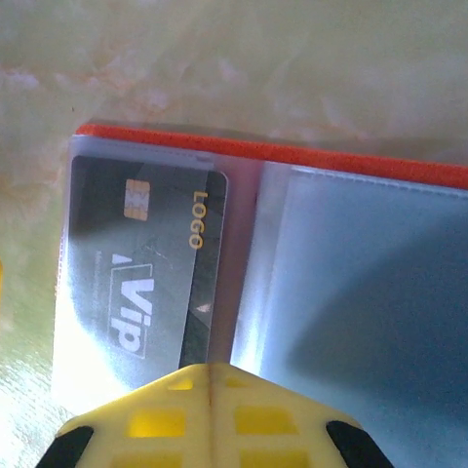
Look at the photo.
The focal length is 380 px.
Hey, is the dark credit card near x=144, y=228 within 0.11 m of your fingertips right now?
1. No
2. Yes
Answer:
2
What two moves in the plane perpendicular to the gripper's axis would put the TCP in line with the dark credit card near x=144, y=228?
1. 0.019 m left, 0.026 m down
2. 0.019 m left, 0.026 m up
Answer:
2
